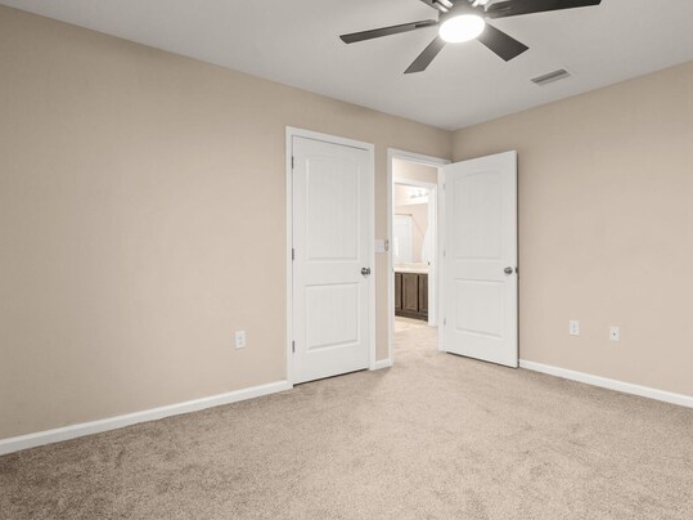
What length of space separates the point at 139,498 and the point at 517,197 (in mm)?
3765

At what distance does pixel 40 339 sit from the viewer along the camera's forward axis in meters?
2.42

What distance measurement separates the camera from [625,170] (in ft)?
11.0

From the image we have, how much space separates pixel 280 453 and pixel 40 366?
1.45 m

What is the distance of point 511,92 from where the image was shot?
3.58 meters

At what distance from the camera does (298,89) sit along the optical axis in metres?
3.49

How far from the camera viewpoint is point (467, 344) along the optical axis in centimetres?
444

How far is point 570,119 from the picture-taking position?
12.1 ft

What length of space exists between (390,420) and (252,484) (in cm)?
106

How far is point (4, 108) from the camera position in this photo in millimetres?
2295

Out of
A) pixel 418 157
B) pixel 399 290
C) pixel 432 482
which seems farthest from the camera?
pixel 399 290

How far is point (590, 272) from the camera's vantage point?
3.60 metres

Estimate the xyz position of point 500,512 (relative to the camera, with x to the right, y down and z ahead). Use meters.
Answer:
(0.65, 1.06, 1.83)

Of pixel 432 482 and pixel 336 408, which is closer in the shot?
pixel 432 482

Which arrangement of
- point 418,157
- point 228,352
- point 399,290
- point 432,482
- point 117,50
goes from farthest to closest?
point 399,290 → point 418,157 → point 228,352 → point 117,50 → point 432,482

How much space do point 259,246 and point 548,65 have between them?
252cm

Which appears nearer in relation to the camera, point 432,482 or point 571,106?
point 432,482

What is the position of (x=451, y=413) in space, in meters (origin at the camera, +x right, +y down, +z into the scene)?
(0.71, 1.04, 2.92)

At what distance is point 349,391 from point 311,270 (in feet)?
3.33

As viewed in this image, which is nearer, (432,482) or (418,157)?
(432,482)

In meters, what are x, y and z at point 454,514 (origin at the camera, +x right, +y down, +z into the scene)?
(0.45, 1.06, 1.82)

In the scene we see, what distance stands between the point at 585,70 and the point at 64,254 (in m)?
3.75

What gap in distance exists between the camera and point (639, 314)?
3.32 m
